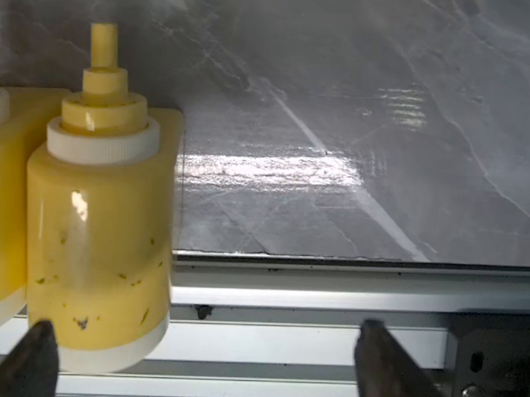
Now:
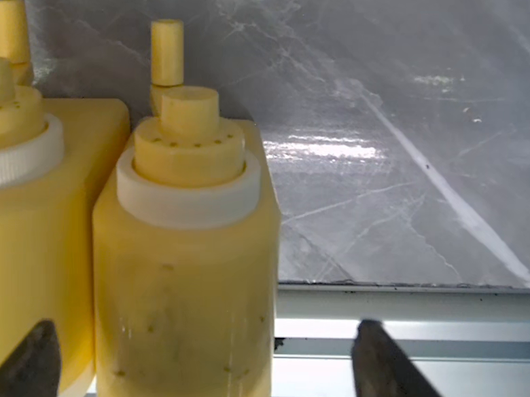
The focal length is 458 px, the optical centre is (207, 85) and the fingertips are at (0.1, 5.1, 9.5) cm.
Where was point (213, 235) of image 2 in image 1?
[114, 170]
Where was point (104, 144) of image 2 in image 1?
[43, 114]
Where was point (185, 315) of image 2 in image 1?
[89, 230]
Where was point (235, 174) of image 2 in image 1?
[139, 129]
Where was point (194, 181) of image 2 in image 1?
[104, 132]
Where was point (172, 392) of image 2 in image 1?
[78, 293]
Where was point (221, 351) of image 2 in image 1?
[118, 262]
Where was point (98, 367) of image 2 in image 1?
[28, 282]
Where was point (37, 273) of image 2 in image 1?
out of view
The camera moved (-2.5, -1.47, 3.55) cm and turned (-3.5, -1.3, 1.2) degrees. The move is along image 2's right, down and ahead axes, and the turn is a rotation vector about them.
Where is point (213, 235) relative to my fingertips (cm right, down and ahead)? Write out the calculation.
Match in image 1: (114, 170)
Lens distortion: small
Corrected for the turn = (114, 170) rotated by (3.5, 1.3, -1.2) degrees = (127, 143)
Parallax in y = 143 - 235 = -92 px
Pixels from centre = 143 - 85 = 58 px
Depth = (focal length * move down - pixels from centre * move ahead) / parallax = (458 * (-1.47) - 58 * 3.55) / (-92) = (-673.26 - 205.9) / (-92) = -879.16 / (-92) = 9.6 cm
Right of the camera ≈ 0.1 cm
Down from the camera ≈ 2.9 cm
Offset = (right, down, depth) - fingertips = (0.1, 2.9, 9.6) - (0.1, 5.1, 9.5) = (0.0, -2.2, 0.1) cm
Would closing now pinch that exact spot? no
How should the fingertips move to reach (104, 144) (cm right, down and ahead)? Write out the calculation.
Match in image 1: (43, 114)
Lens distortion: small
Corrected for the turn = (43, 114) rotated by (3.5, 1.3, -1.2) degrees = (55, 89)
Parallax in y = 89 - 144 = -55 px
Pixels from centre = 89 - 85 = 4 px
Depth = (focal length * move down - pixels from centre * move ahead) / parallax = (458 * (-1.47) - 4 * 3.55) / (-55) = (-673.26 - 14.2) / (-55) = -687.46 / (-55) = 12.5 cm
Right of the camera = (x - centre x) * depth / focal length = (104 - 207) * 12.5 / 458 = -2.8 cm
Down from the camera = (y - centre y) * depth / focal length = (144 - 85) * 12.5 / 458 = 1.6 cm
Offset = (right, down, depth) - fingertips = (-2.8, 1.6, 12.5) - (0.1, 5.1, 9.5) = (-2.9, -3.5, 3.0) cm
Would closing now pinch that exact spot? no
